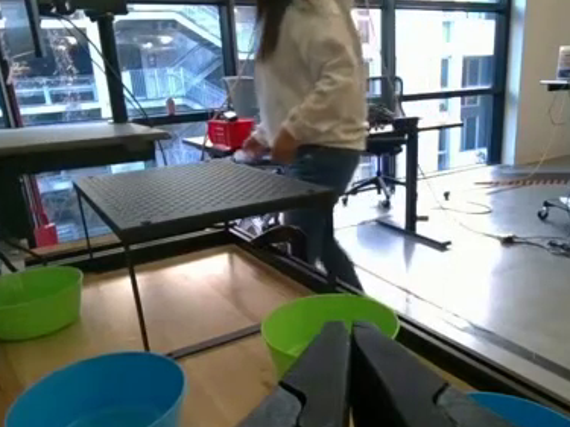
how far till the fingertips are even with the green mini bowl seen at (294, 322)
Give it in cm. 32.6 centimeters from the fingertips.
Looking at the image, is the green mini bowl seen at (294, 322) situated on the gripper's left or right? I'd say left.
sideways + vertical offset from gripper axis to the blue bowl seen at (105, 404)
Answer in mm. The sideways and vertical offset from the gripper's axis to the blue bowl seen at (105, 404) is 171 millimeters to the left and 194 millimeters down.
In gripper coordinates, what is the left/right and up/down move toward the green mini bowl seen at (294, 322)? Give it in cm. It's 2.1 centimeters to the left and 17.0 centimeters down in the gripper's frame.
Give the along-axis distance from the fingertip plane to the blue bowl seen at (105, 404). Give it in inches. 9.1 inches or so.
